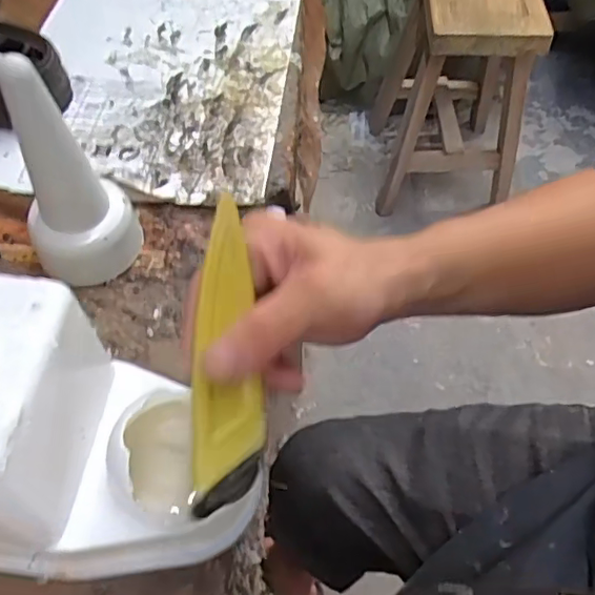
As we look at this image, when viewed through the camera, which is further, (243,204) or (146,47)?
(146,47)

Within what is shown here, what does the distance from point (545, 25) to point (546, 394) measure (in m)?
0.643

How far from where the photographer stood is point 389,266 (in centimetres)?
29.3

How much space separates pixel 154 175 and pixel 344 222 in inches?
36.67

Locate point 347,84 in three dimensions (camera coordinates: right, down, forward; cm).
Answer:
(11.9, -50.8, 145.3)

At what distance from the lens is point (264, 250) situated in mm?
275

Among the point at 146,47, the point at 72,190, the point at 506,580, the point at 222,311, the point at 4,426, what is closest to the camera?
the point at 4,426

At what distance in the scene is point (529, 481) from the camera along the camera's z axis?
1.552 feet

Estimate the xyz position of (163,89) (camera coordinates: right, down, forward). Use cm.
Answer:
(-11.6, -18.0, 52.7)

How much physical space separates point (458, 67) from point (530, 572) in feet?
3.716

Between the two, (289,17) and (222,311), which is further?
(289,17)

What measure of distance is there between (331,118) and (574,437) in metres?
1.183

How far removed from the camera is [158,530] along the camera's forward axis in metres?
0.286

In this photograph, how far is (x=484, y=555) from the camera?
46.5 centimetres

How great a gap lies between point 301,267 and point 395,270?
0.166 ft

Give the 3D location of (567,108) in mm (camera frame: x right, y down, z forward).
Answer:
(688, -481, 1553)

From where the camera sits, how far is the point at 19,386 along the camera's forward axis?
0.245m

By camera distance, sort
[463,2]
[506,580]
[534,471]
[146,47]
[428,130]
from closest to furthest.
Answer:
[506,580]
[534,471]
[146,47]
[463,2]
[428,130]

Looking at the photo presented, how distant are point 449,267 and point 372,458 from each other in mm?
265

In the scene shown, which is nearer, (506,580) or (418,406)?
(506,580)

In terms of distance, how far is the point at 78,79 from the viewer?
0.530 meters

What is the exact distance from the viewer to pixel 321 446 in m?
0.557

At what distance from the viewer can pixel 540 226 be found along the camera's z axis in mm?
356
